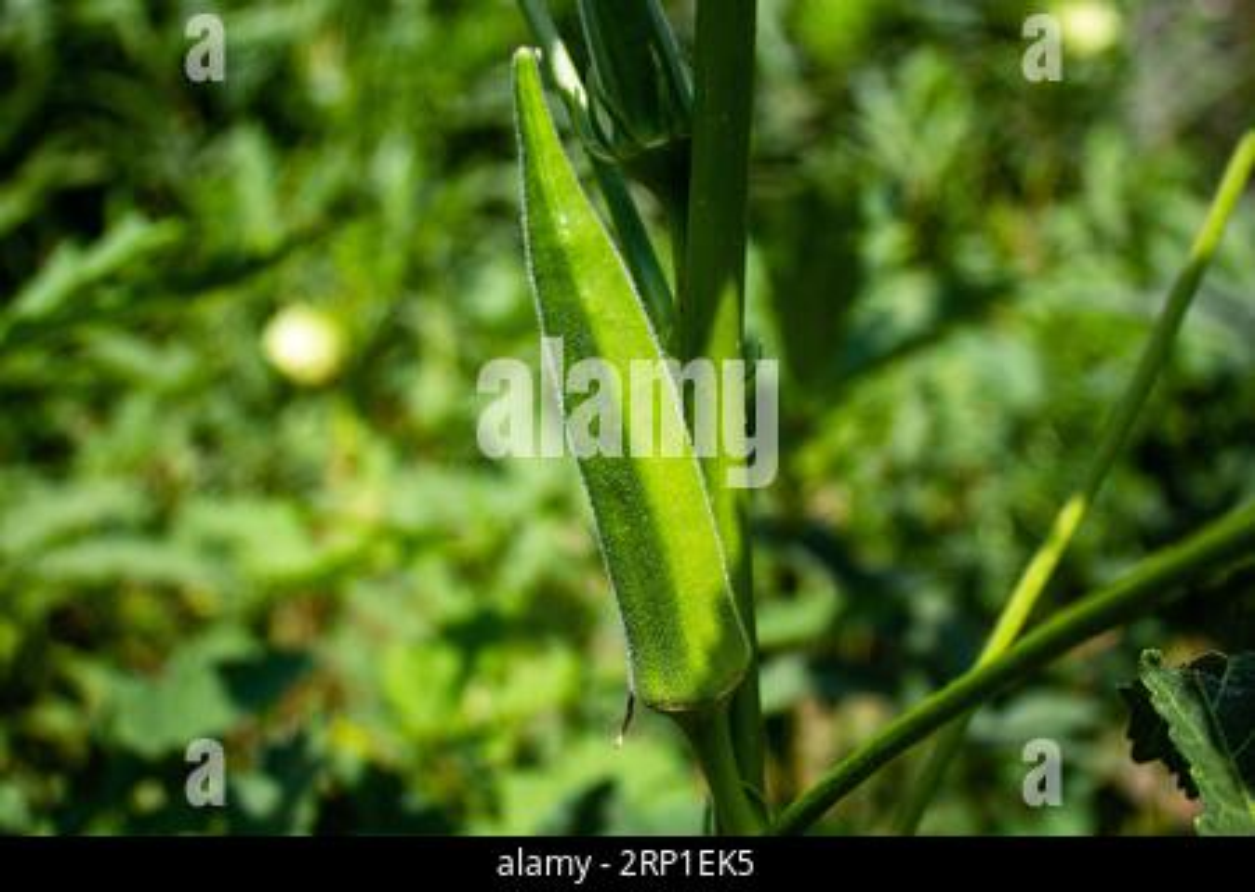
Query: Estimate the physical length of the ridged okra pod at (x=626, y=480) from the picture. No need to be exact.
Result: Approx. 131 millimeters.
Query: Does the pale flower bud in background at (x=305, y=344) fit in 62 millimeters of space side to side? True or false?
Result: True.
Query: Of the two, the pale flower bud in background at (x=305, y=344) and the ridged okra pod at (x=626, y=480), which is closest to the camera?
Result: The ridged okra pod.
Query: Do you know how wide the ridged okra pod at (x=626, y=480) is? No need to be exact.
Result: Approx. 21 millimeters.
